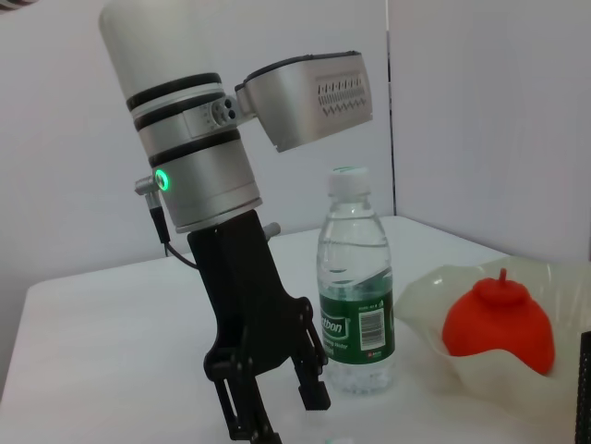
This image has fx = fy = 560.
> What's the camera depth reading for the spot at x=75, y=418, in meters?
Estimated at 0.449 m.
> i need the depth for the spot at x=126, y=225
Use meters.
About 0.832 m.
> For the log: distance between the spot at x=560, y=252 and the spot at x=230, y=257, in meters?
I'd say 0.501 m.
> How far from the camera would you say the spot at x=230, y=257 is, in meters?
It's about 0.316 m away.
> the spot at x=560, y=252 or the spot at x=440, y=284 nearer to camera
Looks like the spot at x=440, y=284.
